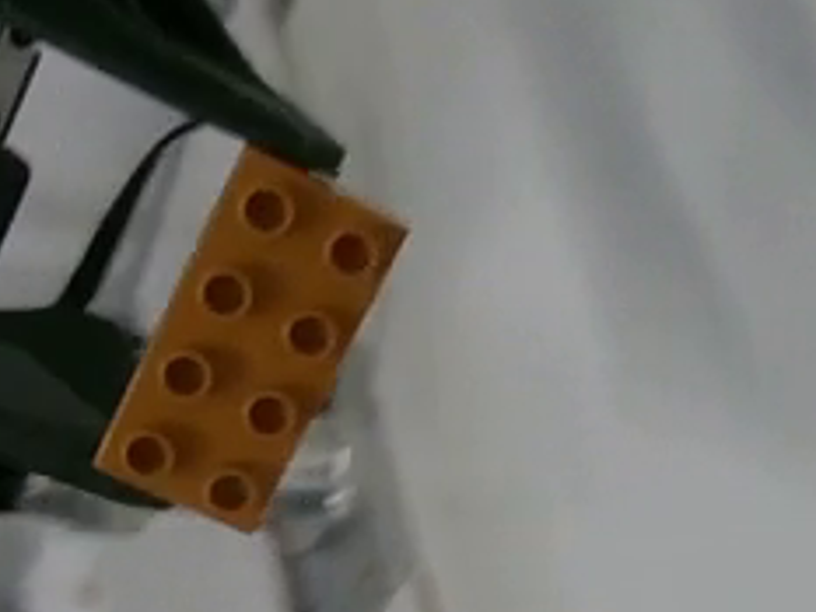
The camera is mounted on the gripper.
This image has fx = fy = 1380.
**Depth to the brown lego, please. Round it. Tell me briefly.**
24 centimeters or so.

**Give me the longest visible dimension of the brown lego. Round it. Tell me briefly.**
It comes to about 6 centimeters.

**I'm curious how wide the brown lego is. Round it. Tell me briefly.**
Just about 3 centimeters.

